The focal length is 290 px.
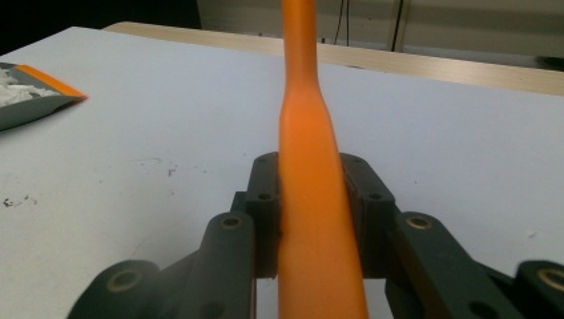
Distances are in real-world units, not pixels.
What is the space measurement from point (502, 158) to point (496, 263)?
0.095 m

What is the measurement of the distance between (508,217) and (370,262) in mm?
161

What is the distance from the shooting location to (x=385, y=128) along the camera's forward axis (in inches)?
10.19

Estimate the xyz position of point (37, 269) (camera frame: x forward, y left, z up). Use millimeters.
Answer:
(185, 157, -71)

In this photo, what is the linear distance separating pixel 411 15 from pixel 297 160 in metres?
1.383

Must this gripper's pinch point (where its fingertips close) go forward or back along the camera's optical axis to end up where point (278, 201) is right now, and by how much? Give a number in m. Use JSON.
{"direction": "back", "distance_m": 0.028}

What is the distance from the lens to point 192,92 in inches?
13.10

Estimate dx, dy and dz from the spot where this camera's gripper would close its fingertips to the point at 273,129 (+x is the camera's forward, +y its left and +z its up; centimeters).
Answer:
(15.8, 1.6, 3.4)

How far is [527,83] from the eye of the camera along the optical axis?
33.0 cm

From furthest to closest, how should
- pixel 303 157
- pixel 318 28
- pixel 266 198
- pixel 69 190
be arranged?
pixel 318 28, pixel 69 190, pixel 303 157, pixel 266 198

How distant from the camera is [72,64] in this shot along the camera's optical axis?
0.426m

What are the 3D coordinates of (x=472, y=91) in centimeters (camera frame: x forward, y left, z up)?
(28.8, -19.2, 6.8)

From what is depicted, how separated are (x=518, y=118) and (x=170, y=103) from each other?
339 millimetres

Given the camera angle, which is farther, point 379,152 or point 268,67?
point 268,67

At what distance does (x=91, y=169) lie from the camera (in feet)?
0.823

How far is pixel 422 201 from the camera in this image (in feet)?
0.653

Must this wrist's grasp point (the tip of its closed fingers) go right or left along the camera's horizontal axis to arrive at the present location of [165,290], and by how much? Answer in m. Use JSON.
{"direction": "left", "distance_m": 0.033}

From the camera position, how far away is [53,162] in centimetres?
26.2

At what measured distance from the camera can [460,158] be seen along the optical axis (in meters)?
0.225

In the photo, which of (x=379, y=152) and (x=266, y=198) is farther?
(x=379, y=152)

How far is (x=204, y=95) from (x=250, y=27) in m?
1.402

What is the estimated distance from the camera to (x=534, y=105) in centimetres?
26.3

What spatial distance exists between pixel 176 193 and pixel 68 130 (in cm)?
16.8

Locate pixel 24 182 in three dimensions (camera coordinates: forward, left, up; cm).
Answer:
(24.6, 22.0, -2.0)

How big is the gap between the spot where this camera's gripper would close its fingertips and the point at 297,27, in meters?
0.081

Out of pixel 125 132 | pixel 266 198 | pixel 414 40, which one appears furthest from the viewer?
pixel 414 40

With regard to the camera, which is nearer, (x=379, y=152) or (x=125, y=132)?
(x=379, y=152)
